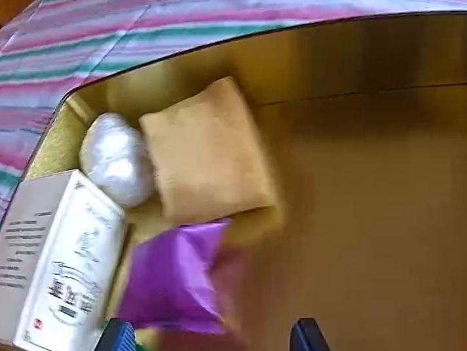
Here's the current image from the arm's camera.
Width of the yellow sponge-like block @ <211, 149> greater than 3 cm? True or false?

true

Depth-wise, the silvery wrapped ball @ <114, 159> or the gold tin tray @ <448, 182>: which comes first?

the gold tin tray

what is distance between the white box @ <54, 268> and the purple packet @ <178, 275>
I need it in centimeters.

approx. 6.5 cm

